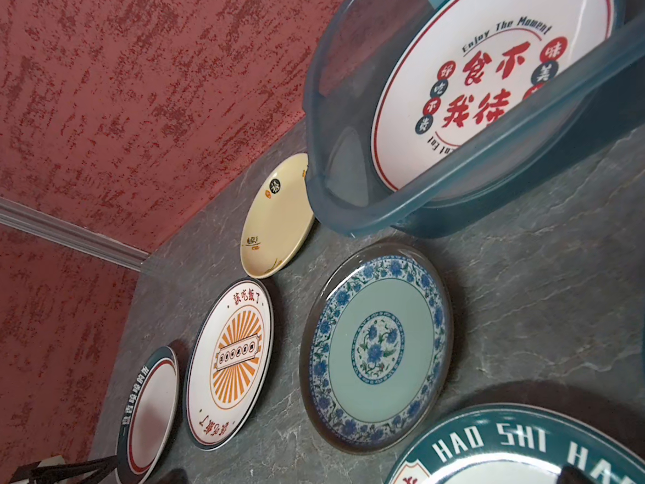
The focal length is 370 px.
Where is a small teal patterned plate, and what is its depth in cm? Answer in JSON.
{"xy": [377, 338], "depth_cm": 29.4}
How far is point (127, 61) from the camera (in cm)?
48.4
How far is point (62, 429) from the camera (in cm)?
71.0
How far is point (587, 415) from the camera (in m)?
0.187
